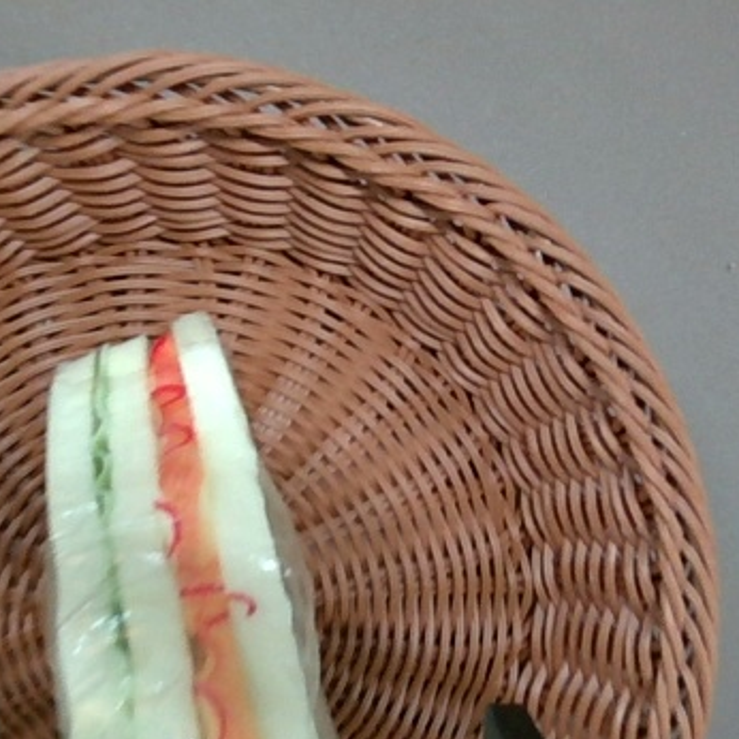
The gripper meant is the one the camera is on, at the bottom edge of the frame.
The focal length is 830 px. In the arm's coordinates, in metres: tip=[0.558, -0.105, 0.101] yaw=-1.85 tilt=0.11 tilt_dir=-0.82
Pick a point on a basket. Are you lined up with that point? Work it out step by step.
Basket: pixel (468, 430)
Spot straight below the gripper: (245, 718)
Error right in the image ≈ 0.067 m
Error up in the image ≈ 0.052 m
Image right, in the arm's axes = (cos(yaw), sin(yaw)) = (cos(-1.85), sin(-1.85)) = (-0.276, -0.961)
Image up, in the arm's axes = (-sin(yaw), cos(yaw)) = (0.961, -0.276)
Move = error right * image right + error up * image up = 0.067 * (-0.276, -0.961) + 0.052 * (0.961, -0.276) = (0.031, -0.079) m
Target = tip + move = (0.558, -0.105) + (0.031, -0.079) = (0.589, -0.184) m
Length of the move = sqrt(0.031^2 + (-0.079)^2) = 0.085 m
Lined up (within 0.02 m)? 0.085 >= 0.02, so no
